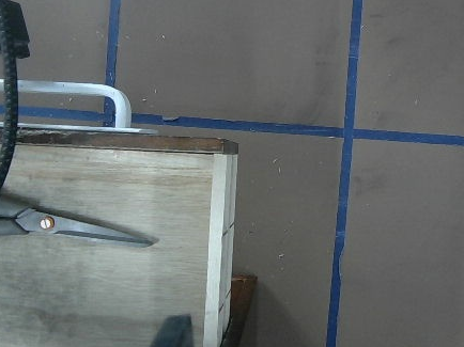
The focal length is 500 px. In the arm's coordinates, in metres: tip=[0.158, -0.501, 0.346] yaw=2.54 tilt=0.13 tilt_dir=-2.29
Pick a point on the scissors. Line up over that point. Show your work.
Scissors: at (10, 216)
Going straight down, the gripper lands at: (314, 210)
Error right in the image: about -0.232 m
Error up in the image: about 0.014 m
Image right, in the arm's axes = (cos(yaw), sin(yaw)) = (cos(2.54), sin(2.54)) = (-0.824, 0.566)
Image up, in the arm's axes = (-sin(yaw), cos(yaw)) = (-0.566, -0.824)
Move = error right * image right + error up * image up = -0.232 * (-0.824, 0.566) + 0.014 * (-0.566, -0.824) = (0.183, -0.143) m
New position = tip + move = (0.158, -0.501) + (0.183, -0.143) = (0.341, -0.644) m
Distance to move = sqrt(0.183^2 + (-0.143)^2) = 0.232 m
Lined up before the move (within 0.02 m)? 0.232 >= 0.02, so no
